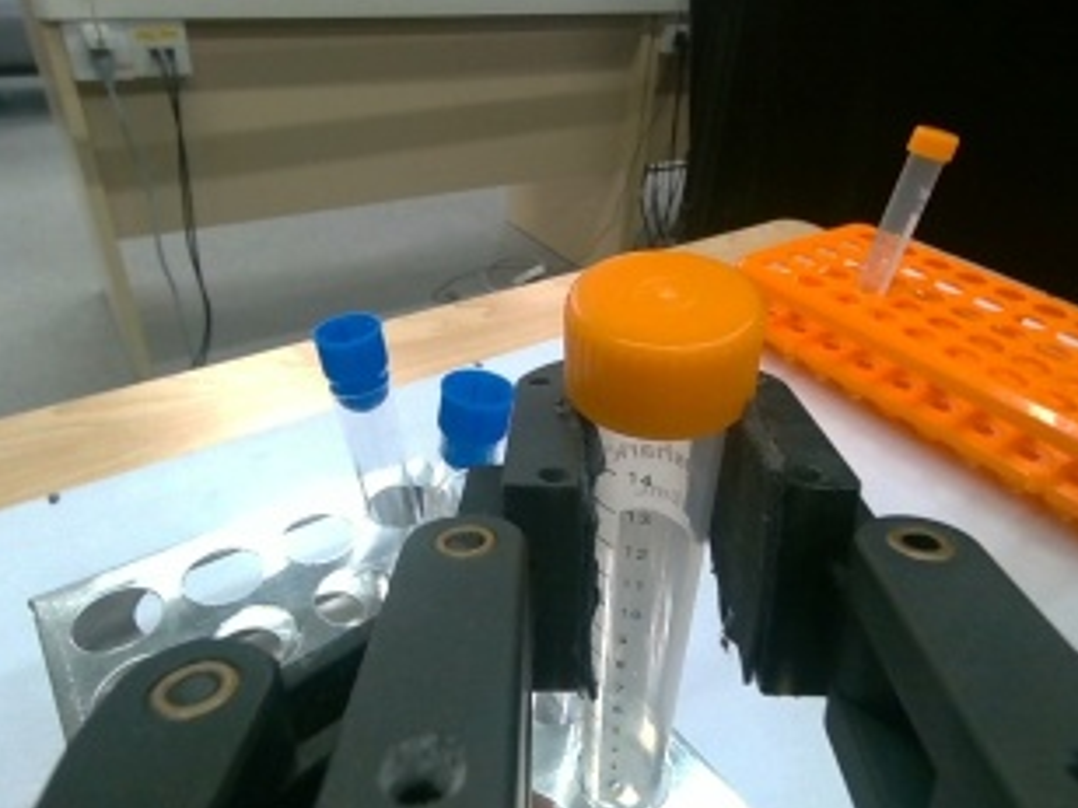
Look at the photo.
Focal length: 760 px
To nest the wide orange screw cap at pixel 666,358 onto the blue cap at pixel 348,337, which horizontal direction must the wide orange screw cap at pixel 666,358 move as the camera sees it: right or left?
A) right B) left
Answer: B
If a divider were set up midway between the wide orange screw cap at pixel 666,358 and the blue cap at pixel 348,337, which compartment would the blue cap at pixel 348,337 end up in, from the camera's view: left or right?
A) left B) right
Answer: A
